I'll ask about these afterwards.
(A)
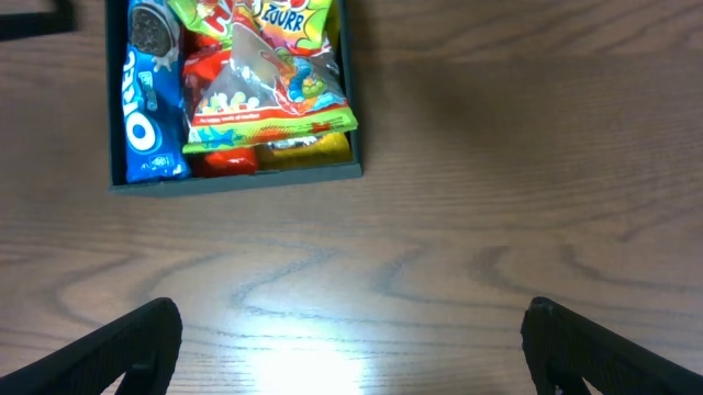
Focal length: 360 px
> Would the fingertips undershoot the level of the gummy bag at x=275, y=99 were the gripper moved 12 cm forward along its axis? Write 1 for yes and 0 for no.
1
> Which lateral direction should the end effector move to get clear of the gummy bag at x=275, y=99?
right
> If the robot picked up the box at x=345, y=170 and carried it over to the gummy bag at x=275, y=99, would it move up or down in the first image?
up
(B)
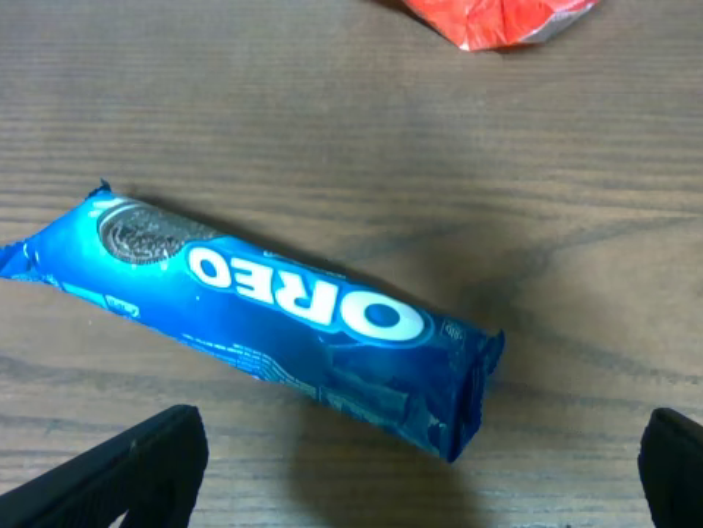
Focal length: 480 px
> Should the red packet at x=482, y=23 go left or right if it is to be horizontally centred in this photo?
left
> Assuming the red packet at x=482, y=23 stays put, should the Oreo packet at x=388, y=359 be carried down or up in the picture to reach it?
up
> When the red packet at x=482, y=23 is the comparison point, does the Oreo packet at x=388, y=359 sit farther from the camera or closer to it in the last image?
closer
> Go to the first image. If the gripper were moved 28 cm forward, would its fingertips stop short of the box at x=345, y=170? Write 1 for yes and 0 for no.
0
